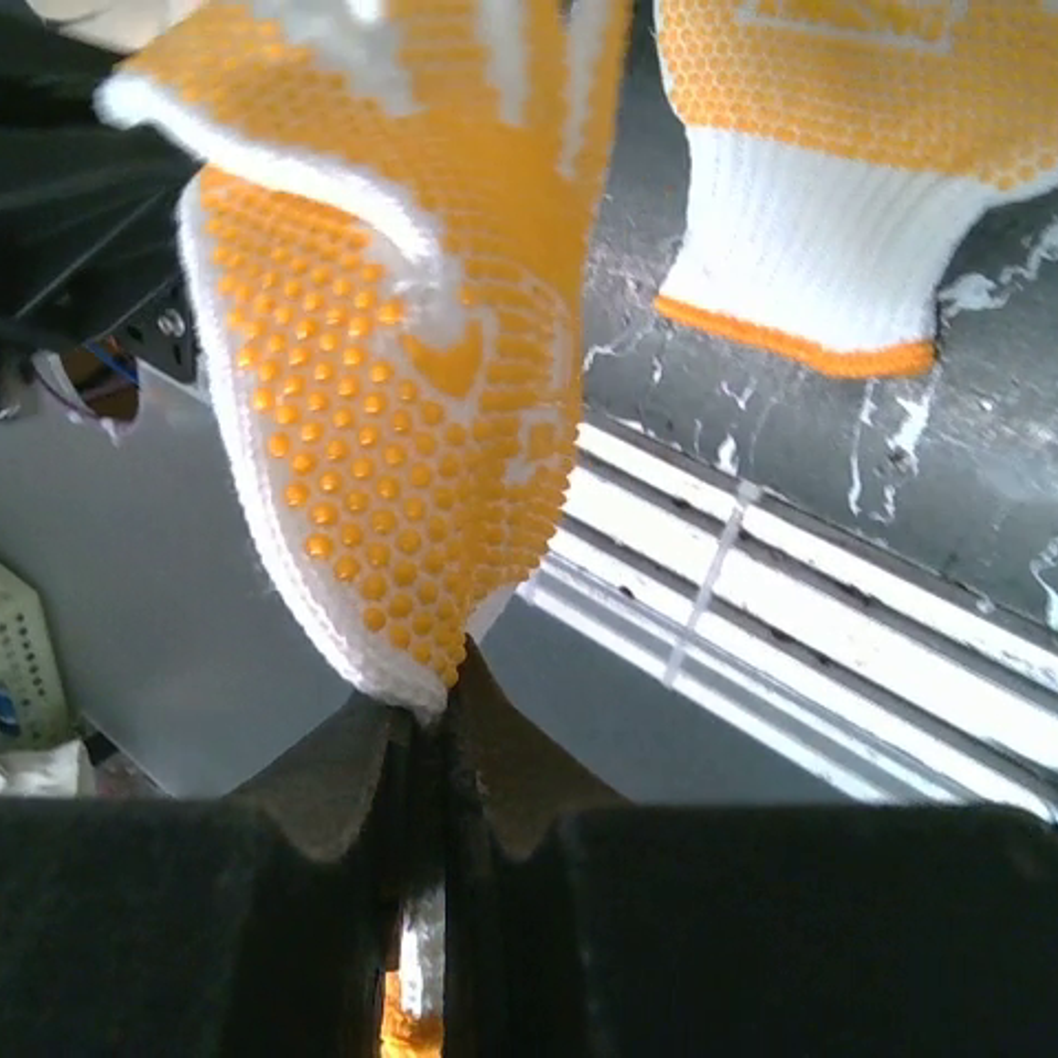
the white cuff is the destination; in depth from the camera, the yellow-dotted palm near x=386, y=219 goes farther
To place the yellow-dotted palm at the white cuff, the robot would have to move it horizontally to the right in the image.
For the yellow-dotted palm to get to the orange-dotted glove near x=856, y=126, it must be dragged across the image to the right.
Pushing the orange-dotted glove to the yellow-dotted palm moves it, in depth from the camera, closer
